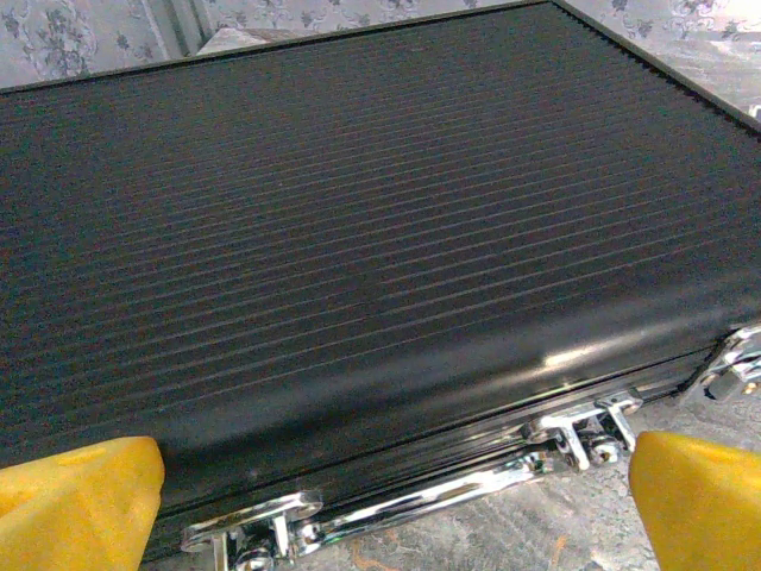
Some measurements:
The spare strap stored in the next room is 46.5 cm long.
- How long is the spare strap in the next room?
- 46.5 cm
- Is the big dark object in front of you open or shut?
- It is shut.
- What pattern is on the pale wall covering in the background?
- Floral
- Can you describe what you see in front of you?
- A large black case with a ribbed surface fills most of the view, with shiny metal fittings and a handle along its near side. Two yellow gripper fingertips show at the lower corners. Behind the case is a pale surface with a flowery pattern.
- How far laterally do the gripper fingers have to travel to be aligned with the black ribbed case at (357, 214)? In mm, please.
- Left 11 mm.
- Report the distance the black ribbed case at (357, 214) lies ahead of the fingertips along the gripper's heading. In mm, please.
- 64 mm.
